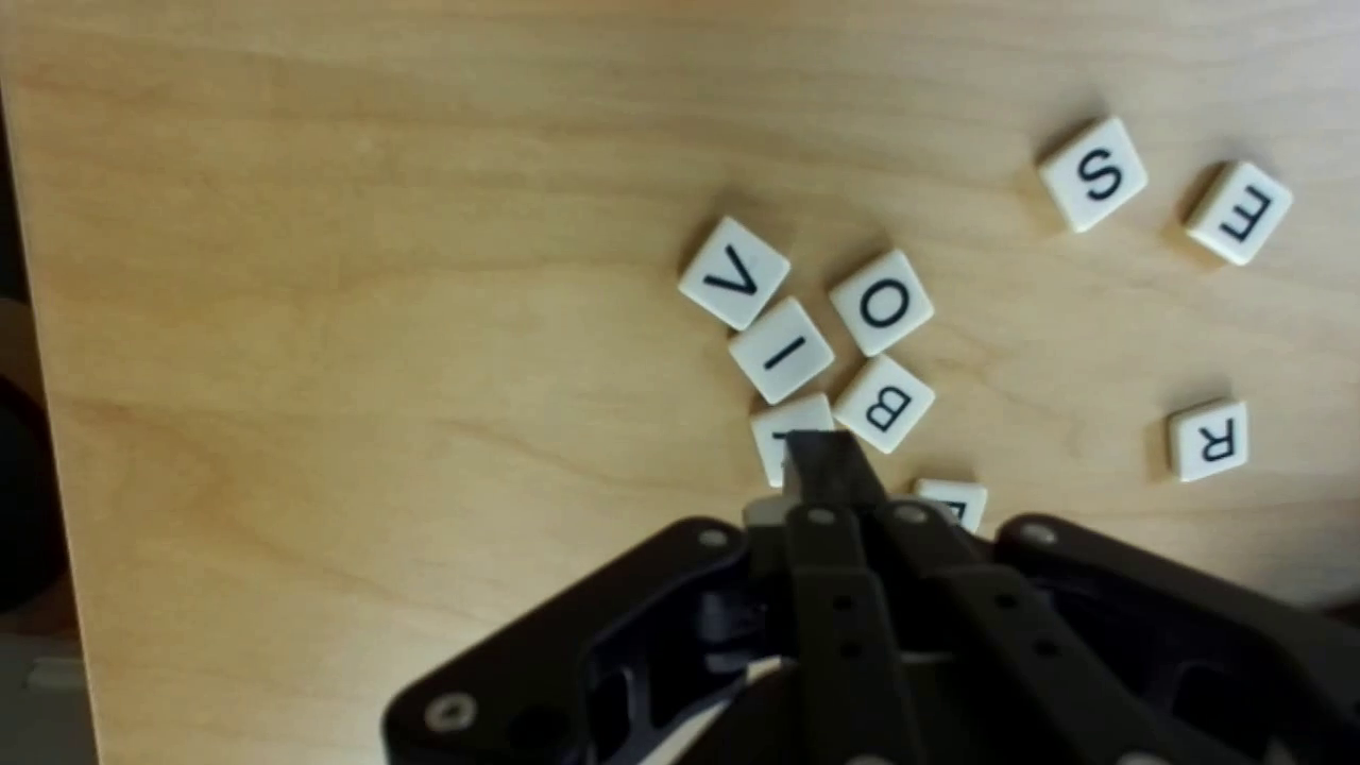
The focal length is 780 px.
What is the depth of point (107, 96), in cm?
14.4
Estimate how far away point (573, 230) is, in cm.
16.3
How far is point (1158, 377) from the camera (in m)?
0.20
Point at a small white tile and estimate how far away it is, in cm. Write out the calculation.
Location: (1092, 173)
Edges: (1054, 199), (1135, 150)
Span in pixels = √((1135 - 1054)² + (199 - 150)²) = 95 px
Physical span ≈ 2.0 cm
Distance from the camera = focal length × physical span / span in pixels = 780 × 2.0 / 95 = 16.4 cm
